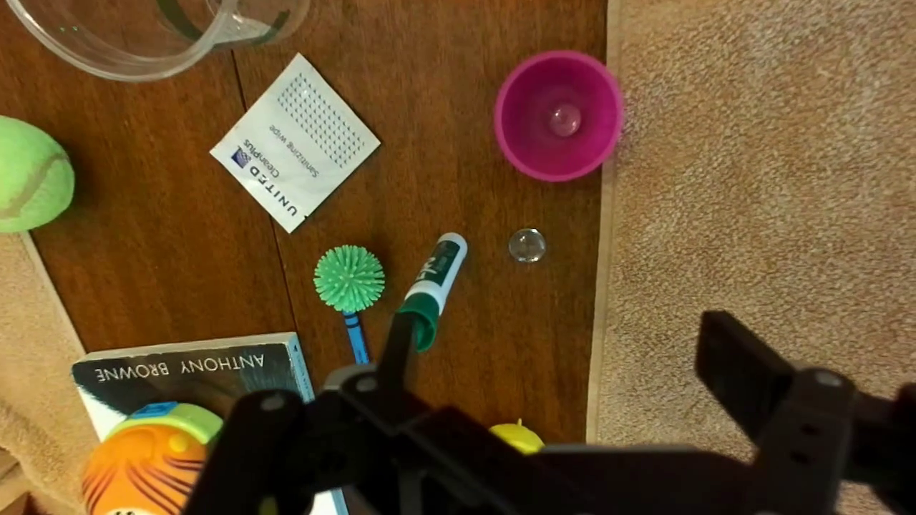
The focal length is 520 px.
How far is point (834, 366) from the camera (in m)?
0.298
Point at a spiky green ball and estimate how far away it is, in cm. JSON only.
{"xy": [349, 278], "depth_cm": 28.8}
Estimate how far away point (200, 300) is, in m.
0.340
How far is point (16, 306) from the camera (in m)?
0.353
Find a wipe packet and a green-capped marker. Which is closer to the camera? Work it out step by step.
Wipe packet: pixel (297, 142), depth ≈ 29.5 cm
Green-capped marker: pixel (445, 267), depth ≈ 25.1 cm
Depths: 25.1 < 29.5
Closer to the camera: green-capped marker
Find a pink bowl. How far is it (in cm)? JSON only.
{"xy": [519, 118], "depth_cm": 26.6}
